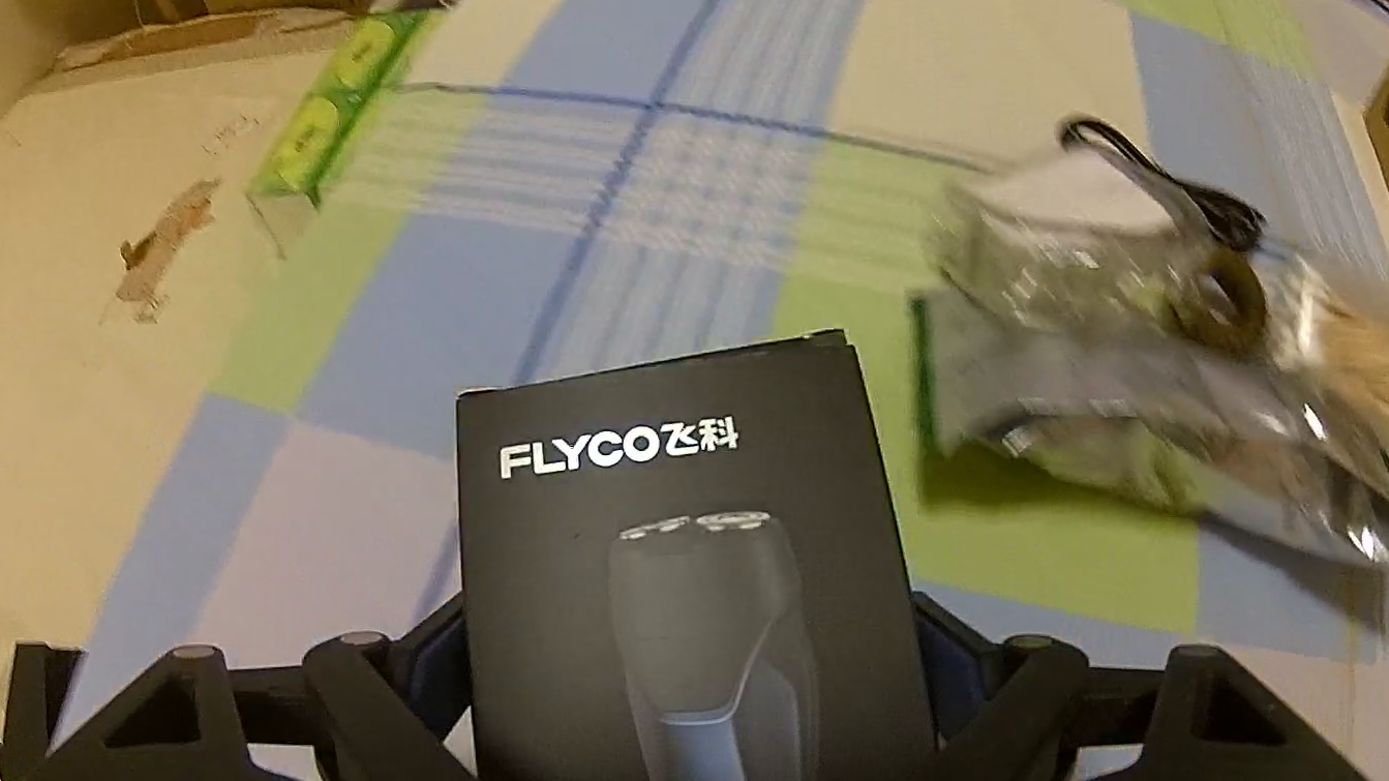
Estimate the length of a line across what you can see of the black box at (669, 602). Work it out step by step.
Physical size ≈ 7.5 cm
Edges: (468, 636), (903, 563)
Size in the image = √((903 - 468)² + (636 - 563)²) = 441 px
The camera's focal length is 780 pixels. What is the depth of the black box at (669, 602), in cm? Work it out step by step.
Distance = focal length · physical size / size in the image = 780 · 7.5 / 441 = 13.3 cm
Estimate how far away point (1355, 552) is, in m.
0.166
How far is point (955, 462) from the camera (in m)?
0.223
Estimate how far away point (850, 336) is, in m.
0.248
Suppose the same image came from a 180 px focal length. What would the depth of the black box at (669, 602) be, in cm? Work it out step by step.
Distance = focal length · physical size / size in the image = 180 · 7.5 / 441 = 3.1 cm
